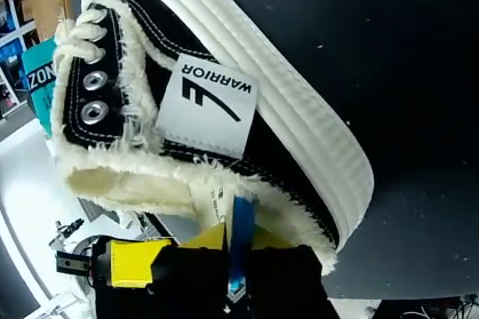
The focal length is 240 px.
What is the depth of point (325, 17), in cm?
8.8
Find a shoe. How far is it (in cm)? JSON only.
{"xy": [229, 33], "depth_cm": 10.5}
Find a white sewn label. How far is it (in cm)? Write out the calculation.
Pixel: (212, 104)
Endpoints: (164, 93), (252, 119)
Size in pixels = √((252 − 164)² + (119 − 93)²) = 92 px
Real size ≈ 3.5 cm
Distance = focal length × real size ÷ size in pixels = 240 × 3.5 ÷ 92 = 9.1 cm
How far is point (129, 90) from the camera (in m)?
0.09
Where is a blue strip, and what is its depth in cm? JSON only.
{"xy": [240, 224], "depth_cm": 9.4}
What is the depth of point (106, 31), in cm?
10.5
